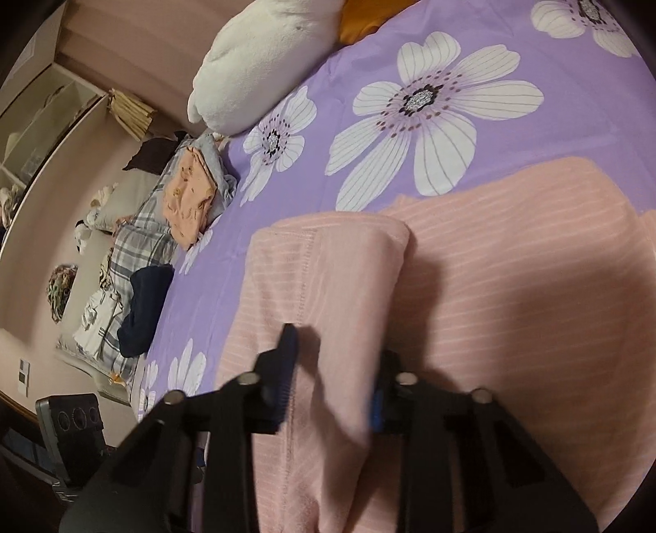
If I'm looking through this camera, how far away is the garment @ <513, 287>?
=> about 8.4 centimeters
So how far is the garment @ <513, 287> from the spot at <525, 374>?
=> about 3.6 centimeters
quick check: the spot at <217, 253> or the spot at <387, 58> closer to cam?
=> the spot at <387, 58>
